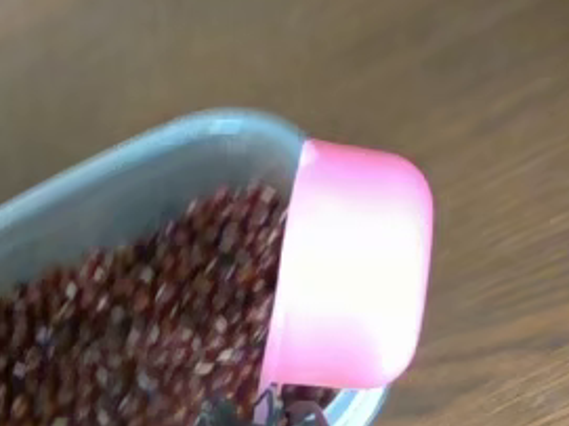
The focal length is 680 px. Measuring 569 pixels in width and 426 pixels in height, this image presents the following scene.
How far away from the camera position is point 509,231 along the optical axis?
0.263 metres

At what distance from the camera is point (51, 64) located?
0.353 metres

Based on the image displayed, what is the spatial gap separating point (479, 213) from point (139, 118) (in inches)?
6.42

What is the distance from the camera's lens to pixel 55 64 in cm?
35.2

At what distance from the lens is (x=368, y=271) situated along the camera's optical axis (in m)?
0.107

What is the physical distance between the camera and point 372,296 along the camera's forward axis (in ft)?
0.350

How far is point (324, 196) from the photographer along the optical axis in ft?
0.360

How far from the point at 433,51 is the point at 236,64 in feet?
0.303

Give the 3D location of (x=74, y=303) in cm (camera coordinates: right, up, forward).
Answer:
(-7.3, -3.1, 23.9)

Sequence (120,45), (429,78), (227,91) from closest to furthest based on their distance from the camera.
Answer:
(429,78)
(227,91)
(120,45)

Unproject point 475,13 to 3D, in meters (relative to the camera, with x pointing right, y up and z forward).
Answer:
(0.086, 0.090, 0.305)

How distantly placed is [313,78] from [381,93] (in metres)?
0.032

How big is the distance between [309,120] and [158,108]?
0.075m

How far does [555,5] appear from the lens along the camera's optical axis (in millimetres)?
297

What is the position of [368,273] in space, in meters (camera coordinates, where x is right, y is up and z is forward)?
(0.013, -0.009, 0.107)

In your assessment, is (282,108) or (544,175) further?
(282,108)

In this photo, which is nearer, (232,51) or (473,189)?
(473,189)

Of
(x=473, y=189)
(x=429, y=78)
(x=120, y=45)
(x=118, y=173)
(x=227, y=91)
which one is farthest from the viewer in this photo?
(x=120, y=45)

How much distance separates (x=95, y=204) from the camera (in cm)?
23.4

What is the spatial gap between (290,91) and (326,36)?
3.3 cm

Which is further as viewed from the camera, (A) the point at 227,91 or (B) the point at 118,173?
(A) the point at 227,91

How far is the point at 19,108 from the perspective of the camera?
1.134 feet

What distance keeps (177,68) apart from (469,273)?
171mm
